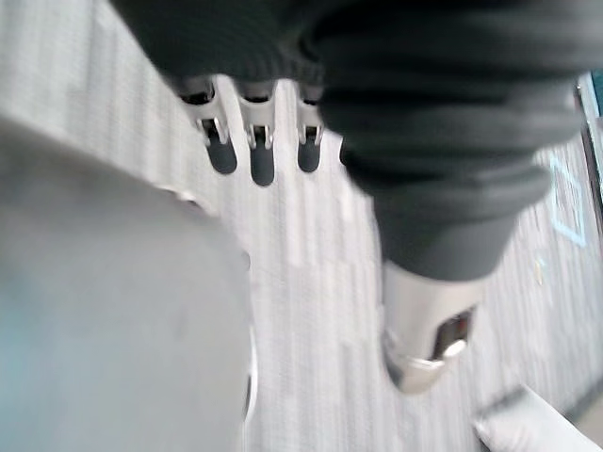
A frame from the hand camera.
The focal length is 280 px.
Q1. i need the depth for the spot at x=187, y=165
Use inches.
A1. 22.0

Q2. What's the range from the camera to the spot at x=94, y=300, in inches?
A2. 4.9

Q3. From the camera, how far is the spot at x=257, y=209, in inches?
A3. 25.0

Q4. Is the spot at x=307, y=390 more than 10 inches from where the picture was taken? (yes/no)
A4. yes

Q5. What's the spatial distance between the spot at x=187, y=165 and the spot at x=320, y=131, in inches?
A5. 18.9

Q6. I want to know how far the spot at x=320, y=131 is from the camera. Use inches.
A6. 6.0

Q7. Please tell me the depth of the spot at x=562, y=419 as seen from the camera. Use inches.
A7. 38.2

Q8. camera to the spot at x=257, y=275 distance pls
Use inches.
A8. 24.3

